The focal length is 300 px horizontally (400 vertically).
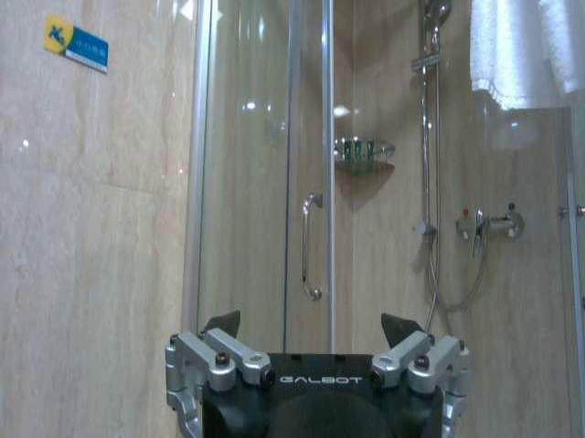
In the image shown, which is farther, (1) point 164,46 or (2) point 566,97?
(1) point 164,46

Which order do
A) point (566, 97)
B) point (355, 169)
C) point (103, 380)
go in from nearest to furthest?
point (566, 97) → point (103, 380) → point (355, 169)

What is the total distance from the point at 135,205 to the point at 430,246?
1.059 meters

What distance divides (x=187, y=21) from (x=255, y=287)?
0.672 m

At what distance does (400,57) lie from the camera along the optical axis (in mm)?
1386

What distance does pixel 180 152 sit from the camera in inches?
34.44

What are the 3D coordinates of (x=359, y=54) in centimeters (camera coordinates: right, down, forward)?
(32.6, -65.4, 154.2)

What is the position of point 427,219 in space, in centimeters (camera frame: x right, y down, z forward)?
(54.0, -1.0, 123.1)

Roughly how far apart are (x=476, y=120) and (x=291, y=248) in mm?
949

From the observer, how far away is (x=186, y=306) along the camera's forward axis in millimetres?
847

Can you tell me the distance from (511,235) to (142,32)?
50.28 inches

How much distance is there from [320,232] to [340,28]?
1122 millimetres

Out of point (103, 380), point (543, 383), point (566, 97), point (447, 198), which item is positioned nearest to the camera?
point (566, 97)

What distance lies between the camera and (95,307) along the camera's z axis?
0.709m

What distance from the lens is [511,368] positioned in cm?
101.1

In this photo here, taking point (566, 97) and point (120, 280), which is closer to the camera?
point (566, 97)

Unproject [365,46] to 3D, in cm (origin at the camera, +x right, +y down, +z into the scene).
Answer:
(35.1, -67.5, 152.5)

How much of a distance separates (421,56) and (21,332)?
59.44 inches

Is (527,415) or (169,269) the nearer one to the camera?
(169,269)

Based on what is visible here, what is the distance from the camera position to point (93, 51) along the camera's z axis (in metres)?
0.734

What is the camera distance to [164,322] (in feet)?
2.692

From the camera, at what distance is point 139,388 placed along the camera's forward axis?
77.0cm

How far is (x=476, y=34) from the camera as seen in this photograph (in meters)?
0.603
